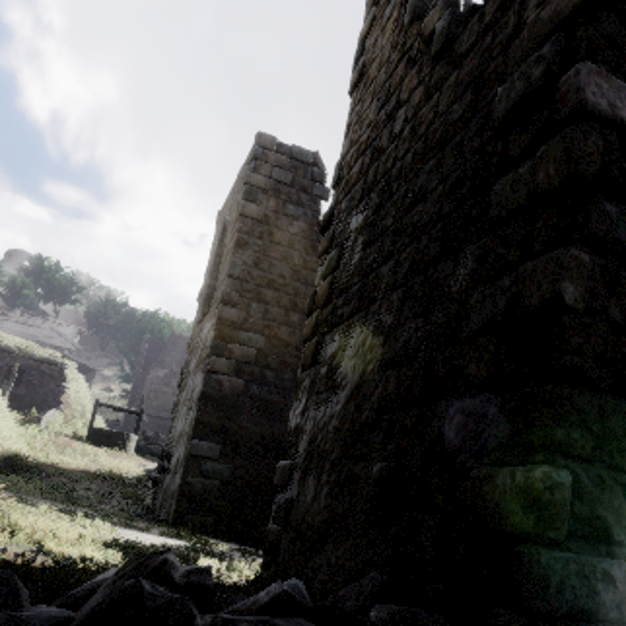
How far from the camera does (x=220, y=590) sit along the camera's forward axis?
665 centimetres

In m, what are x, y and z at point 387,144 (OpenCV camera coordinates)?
(0.96, -1.97, 7.67)

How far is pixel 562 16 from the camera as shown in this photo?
422 centimetres

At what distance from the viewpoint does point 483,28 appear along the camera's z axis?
5.70 m

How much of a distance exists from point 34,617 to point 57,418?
26415mm

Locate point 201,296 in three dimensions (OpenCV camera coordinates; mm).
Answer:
(-3516, -416, 21676)

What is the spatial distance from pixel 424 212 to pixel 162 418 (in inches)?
1713

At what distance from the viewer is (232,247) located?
16.8m

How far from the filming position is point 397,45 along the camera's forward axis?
8.41 meters

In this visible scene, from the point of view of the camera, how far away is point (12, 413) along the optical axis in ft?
91.7

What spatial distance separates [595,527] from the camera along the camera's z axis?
3.13 meters

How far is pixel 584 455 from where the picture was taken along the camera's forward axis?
321cm

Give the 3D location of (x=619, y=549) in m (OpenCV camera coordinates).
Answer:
(1.71, 1.32, 3.14)

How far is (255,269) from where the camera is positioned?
16692 mm
